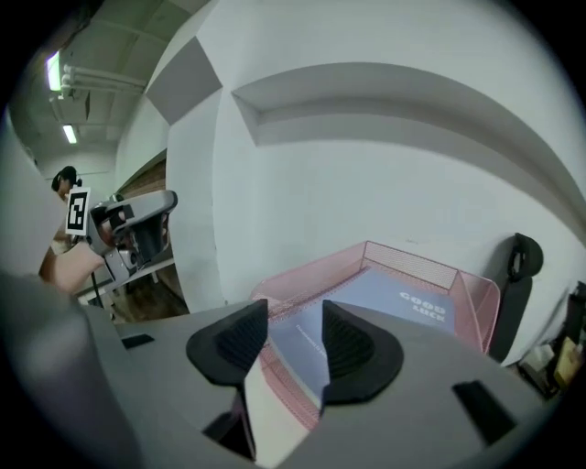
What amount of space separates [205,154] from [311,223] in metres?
0.409

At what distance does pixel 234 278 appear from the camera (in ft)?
1.626

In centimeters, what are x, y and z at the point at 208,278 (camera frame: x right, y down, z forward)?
(-32.5, 16.9, 45.9)

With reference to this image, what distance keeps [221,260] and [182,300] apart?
1454 millimetres

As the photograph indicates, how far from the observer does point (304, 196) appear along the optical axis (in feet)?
1.510

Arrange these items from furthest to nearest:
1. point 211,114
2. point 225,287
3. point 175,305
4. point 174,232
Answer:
point 175,305, point 174,232, point 225,287, point 211,114

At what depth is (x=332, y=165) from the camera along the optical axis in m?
0.405

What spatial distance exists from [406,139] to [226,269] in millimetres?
731

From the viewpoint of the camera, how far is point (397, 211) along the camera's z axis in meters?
0.364

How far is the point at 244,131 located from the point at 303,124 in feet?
0.686

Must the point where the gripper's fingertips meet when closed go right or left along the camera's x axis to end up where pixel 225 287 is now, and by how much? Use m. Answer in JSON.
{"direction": "left", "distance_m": 0.245}

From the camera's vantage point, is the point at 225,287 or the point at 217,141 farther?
the point at 225,287

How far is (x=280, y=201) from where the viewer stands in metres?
0.496

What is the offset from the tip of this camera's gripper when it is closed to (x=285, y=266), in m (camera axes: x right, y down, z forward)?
(-0.030, 0.080, 0.445)

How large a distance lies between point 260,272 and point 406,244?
1.925 ft

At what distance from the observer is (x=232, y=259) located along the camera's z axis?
474mm

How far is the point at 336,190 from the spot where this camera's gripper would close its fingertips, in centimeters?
39.2

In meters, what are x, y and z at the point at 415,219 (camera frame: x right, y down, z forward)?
(0.375, -0.044, 0.348)

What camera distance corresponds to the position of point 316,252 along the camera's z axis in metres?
0.490

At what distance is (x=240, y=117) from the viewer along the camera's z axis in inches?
14.74

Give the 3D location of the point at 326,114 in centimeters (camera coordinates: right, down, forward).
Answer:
(10.6, -39.2, 36.8)

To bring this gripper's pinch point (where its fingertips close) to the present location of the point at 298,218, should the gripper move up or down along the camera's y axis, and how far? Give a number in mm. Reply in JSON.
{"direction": "up", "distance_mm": 106}

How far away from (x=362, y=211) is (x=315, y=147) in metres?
0.256

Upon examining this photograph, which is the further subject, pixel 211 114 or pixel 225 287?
pixel 225 287

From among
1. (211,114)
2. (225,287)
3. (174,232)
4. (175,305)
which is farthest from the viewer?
(175,305)

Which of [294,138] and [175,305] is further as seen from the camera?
[175,305]

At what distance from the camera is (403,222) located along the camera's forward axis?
0.364 m
